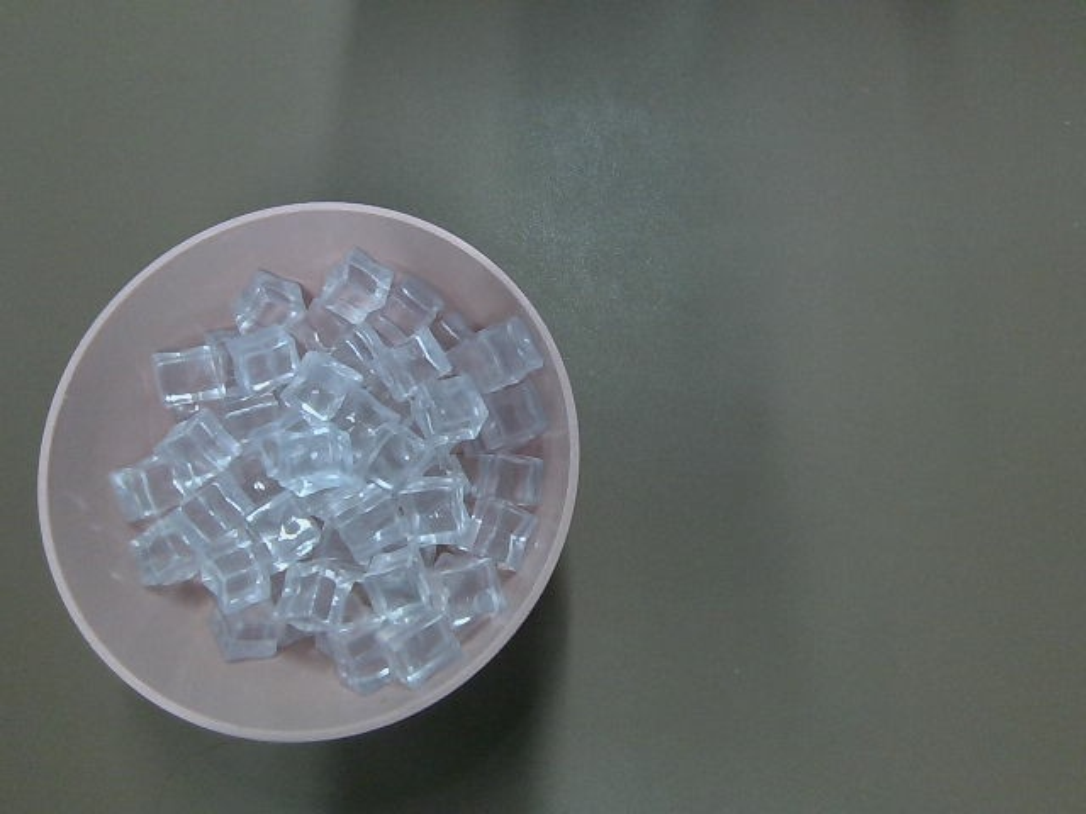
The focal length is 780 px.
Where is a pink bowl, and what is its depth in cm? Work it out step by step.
Pixel: (107, 416)
Edge pixels: (39, 472), (577, 472)
Span in pixels = 577 - 39 = 538 px
Physical span ≈ 19.9 cm
Depth = focal length · physical span / span in pixels = 780 · 19.9 / 538 = 28.9 cm
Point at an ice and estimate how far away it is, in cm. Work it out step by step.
Pixel: (274, 301)
Edge pixels: (235, 304), (300, 291)
Span in pixels = √((300 - 235)² + (304 - 291)²) = 66 px
Physical span ≈ 2.8 cm
Depth = focal length · physical span / span in pixels = 780 · 2.8 / 66 = 33.1 cm
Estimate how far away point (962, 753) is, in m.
0.35
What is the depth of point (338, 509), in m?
0.32
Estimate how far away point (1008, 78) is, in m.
0.42
